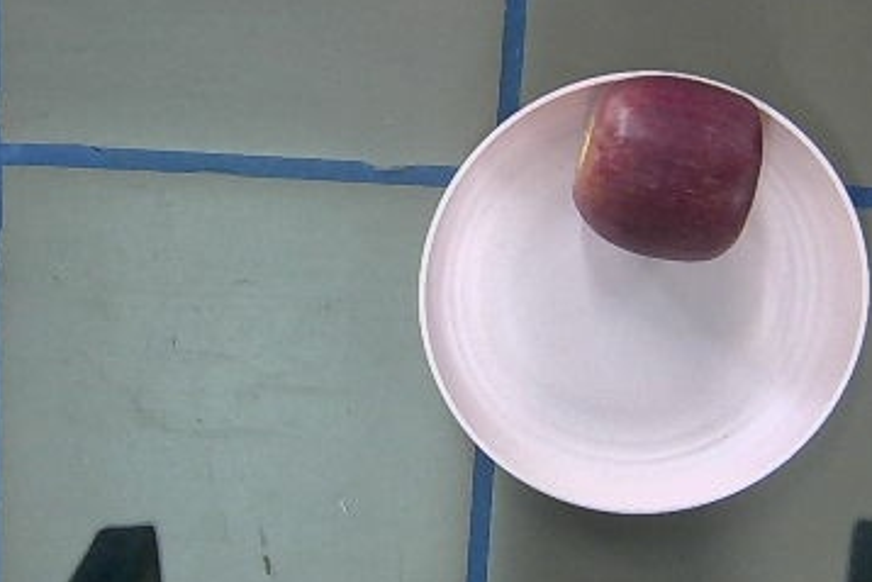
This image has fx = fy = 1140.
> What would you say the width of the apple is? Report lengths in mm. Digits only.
69
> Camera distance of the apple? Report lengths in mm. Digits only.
442
